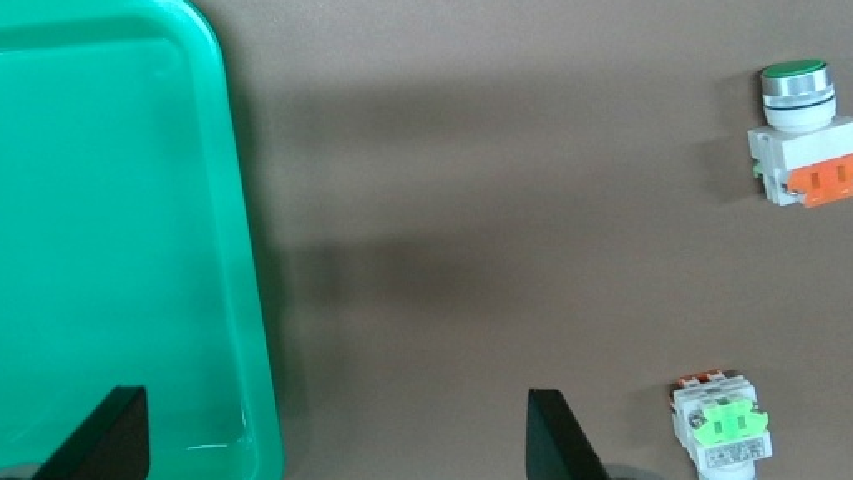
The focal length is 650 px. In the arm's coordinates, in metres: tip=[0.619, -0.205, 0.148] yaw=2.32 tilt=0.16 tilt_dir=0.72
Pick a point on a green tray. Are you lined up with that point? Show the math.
Green tray: pixel (48, 253)
Going straight down, the gripper lands at: (359, 211)
Offset right in the image: about -0.154 m
Offset up in the image: about -0.018 m
Image right, in the arm's axes = (cos(yaw), sin(yaw)) = (cos(2.32), sin(2.32)) = (-0.681, 0.732)
Image up, in the arm's axes = (-sin(yaw), cos(yaw)) = (-0.732, -0.681)
Move = offset right * image right + offset up * image up = -0.154 * (-0.681, 0.732) + (-0.018) * (-0.732, -0.681) = (0.118, -0.100) m
New position = tip + move = (0.619, -0.205) + (0.118, -0.100) = (0.737, -0.305) m
Length of the move = sqrt(0.118^2 + (-0.100)^2) = 0.155 m
Lined up (within 0.02 m)? 0.155 >= 0.02, so no
